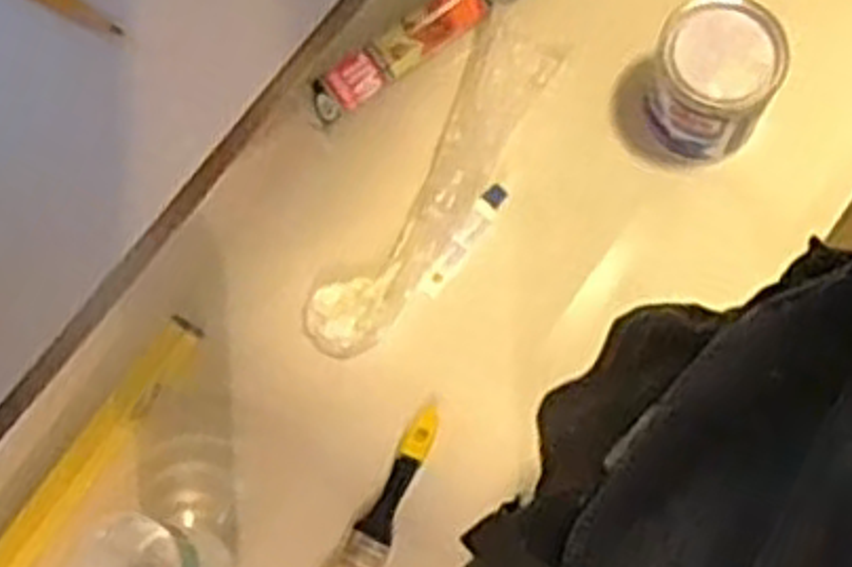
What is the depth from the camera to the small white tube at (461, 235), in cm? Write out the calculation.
Edge pixels: (504, 184), (426, 296)
Physical size parallel to the image plane ≈ 11.5 cm
Apparent size = √((504 − 426)² + (296 − 184)²) = 136 px
Focal length ≈ 1200 px
Distance from the camera = focal length × physical size / apparent size = 1200 × 11.5 / 136 = 101.5 cm
